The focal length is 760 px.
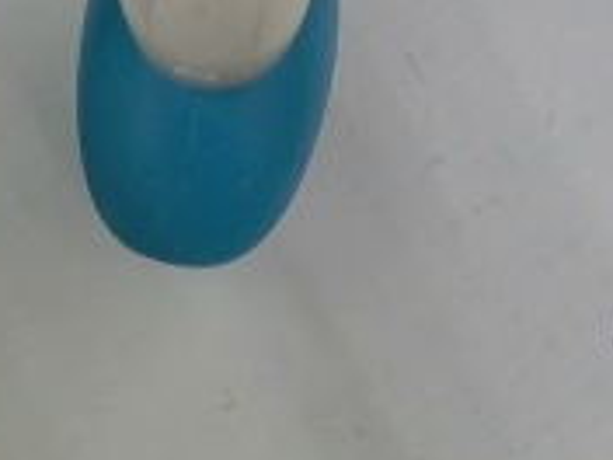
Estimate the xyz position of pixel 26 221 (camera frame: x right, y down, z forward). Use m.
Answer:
(-0.115, -0.003, 0.299)

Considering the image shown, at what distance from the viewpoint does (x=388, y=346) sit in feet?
1.055

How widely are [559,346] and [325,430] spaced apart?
10.1 centimetres

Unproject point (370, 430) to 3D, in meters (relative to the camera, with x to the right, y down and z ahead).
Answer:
(0.024, 0.080, 0.320)

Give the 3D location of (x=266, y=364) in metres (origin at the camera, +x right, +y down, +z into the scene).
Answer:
(-0.017, 0.054, 0.314)

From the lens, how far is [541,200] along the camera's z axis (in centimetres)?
33.2

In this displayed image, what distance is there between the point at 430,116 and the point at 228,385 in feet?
0.455

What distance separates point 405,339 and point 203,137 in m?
0.203

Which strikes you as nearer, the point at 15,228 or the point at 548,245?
the point at 15,228

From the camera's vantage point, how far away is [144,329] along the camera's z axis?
30.6 cm

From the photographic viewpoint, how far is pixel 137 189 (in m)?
0.148

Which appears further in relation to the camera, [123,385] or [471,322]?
[471,322]

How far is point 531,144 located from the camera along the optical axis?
0.332m

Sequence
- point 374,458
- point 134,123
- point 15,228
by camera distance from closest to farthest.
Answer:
point 134,123, point 15,228, point 374,458

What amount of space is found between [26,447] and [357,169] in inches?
6.94

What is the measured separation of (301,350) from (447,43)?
142 millimetres

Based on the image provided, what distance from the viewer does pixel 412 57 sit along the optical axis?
32.5 cm

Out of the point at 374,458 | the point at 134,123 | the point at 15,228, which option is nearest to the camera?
the point at 134,123

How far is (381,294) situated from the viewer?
0.321 meters

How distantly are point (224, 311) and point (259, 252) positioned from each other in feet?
0.092

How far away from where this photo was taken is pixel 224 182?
0.146 m

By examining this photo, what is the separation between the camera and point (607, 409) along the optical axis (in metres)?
0.336

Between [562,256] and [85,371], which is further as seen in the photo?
[562,256]
